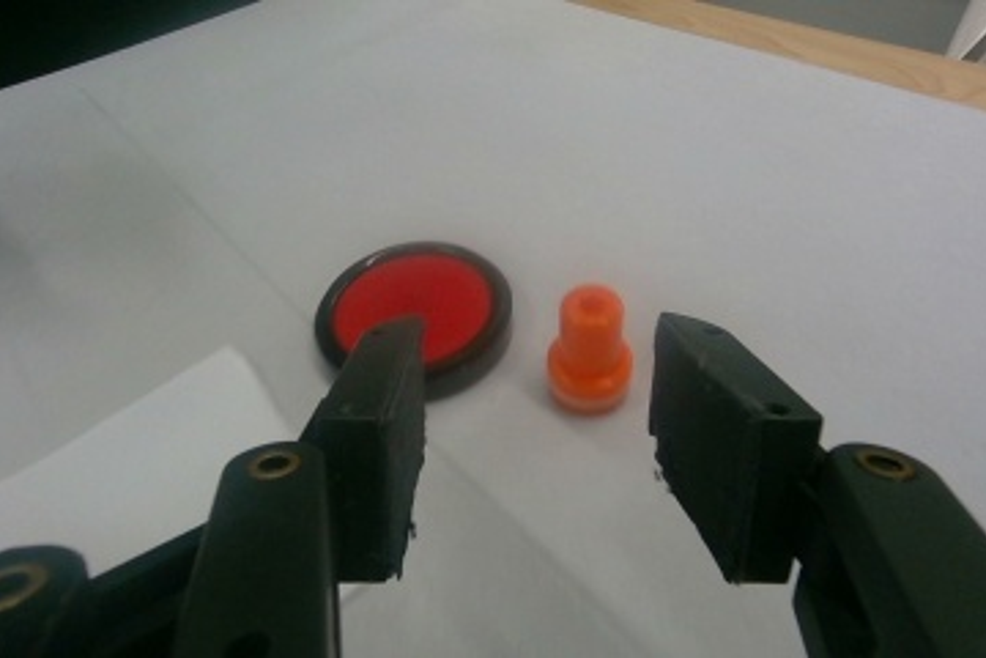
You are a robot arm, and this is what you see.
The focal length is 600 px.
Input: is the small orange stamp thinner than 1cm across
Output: no
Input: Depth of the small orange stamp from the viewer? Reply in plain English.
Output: I'd estimate 17.4cm.
